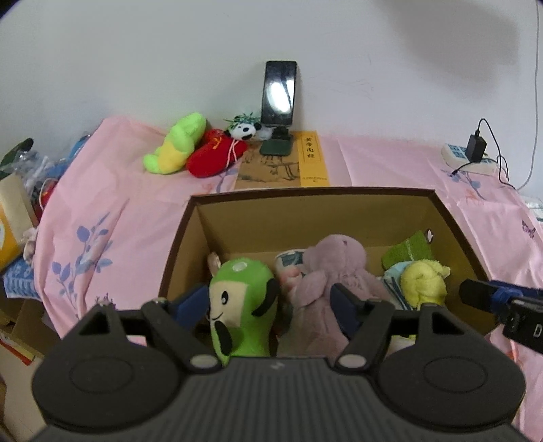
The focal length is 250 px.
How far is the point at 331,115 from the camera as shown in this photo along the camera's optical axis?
0.59 m

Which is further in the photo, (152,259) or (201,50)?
(201,50)

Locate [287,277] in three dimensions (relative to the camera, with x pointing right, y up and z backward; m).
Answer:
(0.009, -0.057, -0.278)

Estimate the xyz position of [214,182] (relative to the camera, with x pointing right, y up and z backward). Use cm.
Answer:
(-13.1, 8.8, -49.6)

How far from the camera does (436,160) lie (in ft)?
1.80

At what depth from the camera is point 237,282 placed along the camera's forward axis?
0.23 metres

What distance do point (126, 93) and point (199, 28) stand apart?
0.877 feet

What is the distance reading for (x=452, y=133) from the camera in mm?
575

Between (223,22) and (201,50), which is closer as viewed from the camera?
(223,22)

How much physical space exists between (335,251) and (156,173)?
1.481 ft

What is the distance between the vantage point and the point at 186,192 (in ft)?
1.57

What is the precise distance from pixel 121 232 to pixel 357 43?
63.9 centimetres

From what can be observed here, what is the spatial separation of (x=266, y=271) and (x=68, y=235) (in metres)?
0.44

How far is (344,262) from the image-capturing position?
239mm

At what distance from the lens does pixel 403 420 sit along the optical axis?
3.6 centimetres

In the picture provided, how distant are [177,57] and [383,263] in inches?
24.39

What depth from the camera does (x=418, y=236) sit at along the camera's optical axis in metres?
0.29

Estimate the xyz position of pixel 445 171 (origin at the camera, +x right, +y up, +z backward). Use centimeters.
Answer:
(41.1, 13.5, -51.8)

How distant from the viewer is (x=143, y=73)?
1.611 feet

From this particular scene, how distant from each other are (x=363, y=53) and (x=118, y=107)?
65.8 centimetres

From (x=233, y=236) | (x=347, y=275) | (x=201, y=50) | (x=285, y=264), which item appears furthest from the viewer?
(x=201, y=50)

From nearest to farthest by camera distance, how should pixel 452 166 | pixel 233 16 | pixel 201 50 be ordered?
pixel 233 16 → pixel 201 50 → pixel 452 166
